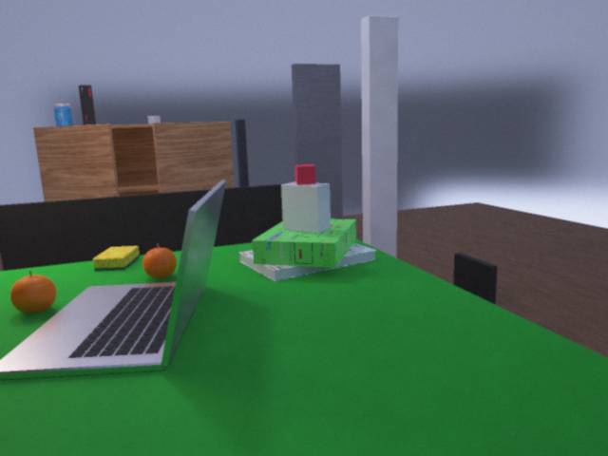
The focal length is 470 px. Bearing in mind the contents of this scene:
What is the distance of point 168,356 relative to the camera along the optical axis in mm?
567

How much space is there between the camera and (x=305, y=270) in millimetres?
929

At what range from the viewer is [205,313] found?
751mm

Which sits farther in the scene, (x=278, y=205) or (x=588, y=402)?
(x=278, y=205)

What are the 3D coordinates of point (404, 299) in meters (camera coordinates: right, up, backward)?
(0.166, -0.119, -0.778)

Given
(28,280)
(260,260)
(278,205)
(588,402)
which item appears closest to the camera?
(588,402)

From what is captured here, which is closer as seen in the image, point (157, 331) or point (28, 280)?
point (157, 331)

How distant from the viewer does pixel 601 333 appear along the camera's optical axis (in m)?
2.456

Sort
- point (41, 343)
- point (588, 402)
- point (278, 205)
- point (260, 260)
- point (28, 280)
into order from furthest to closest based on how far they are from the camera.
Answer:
point (278, 205) → point (260, 260) → point (28, 280) → point (41, 343) → point (588, 402)

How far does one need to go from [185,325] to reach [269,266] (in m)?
0.272

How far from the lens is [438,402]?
0.489m

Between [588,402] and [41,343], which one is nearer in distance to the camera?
[588,402]

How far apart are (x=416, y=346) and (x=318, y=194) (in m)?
0.423

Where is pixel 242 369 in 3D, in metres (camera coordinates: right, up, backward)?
(-0.074, -0.171, -0.571)

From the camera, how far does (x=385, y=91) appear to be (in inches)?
75.45

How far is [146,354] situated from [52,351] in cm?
12.8

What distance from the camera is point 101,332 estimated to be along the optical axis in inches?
26.09

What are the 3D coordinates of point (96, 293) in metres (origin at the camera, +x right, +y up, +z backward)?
(-0.365, -0.114, -0.827)

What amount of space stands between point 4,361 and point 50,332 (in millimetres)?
83

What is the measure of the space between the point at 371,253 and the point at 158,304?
0.461 metres

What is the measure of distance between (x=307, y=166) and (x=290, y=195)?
70 mm

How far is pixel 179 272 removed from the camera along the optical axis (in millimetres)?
546

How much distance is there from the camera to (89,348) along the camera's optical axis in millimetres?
614
